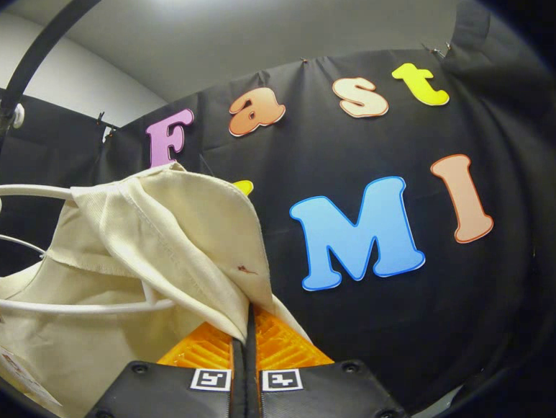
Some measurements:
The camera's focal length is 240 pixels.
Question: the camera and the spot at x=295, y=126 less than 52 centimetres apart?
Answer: No.

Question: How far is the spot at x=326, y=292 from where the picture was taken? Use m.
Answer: Looks like 0.557 metres.

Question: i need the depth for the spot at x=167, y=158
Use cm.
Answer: The camera is 82.9 centimetres from the spot at x=167, y=158.

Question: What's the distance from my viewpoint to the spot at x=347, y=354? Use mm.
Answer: About 494 millimetres.

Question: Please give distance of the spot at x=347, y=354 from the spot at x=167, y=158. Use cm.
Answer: roughly 99.9 centimetres

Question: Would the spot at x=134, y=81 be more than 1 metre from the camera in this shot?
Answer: Yes.

